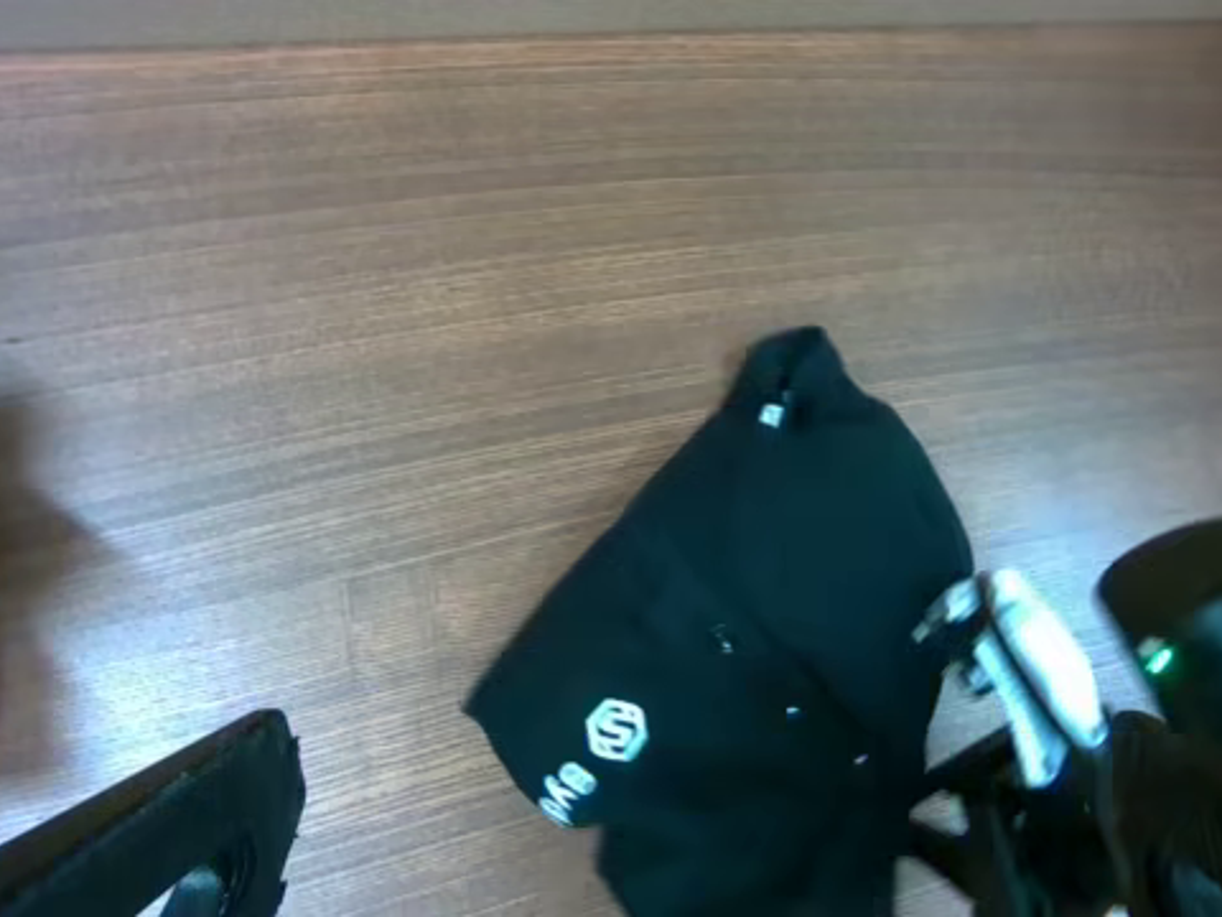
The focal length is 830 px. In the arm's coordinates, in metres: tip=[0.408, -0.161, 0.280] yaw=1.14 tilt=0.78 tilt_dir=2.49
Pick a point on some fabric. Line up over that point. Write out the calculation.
Fabric: pixel (701, 701)
Where the gripper would land: (564, 727)
Error right in the picture ≈ 0.058 m
Error up in the picture ≈ 0.011 m
Picture right, in the arm's axes = (cos(yaw), sin(yaw)) = (cos(1.14), sin(1.14)) = (0.418, 0.909)
Picture up, in the arm's axes = (-sin(yaw), cos(yaw)) = (-0.909, 0.418)
Move = error right × picture right + error up × picture up = 0.058 × (0.418, 0.909) + 0.011 × (-0.909, 0.418) = (0.014, 0.057) m
New position = tip + move = (0.408, -0.161) + (0.014, 0.057) = (0.422, -0.104) m
Length of the move = √(0.014² + 0.057²) = 0.059 m
Already lined up (within 0.02 m)? 0.059 ≥ 0.02, so no
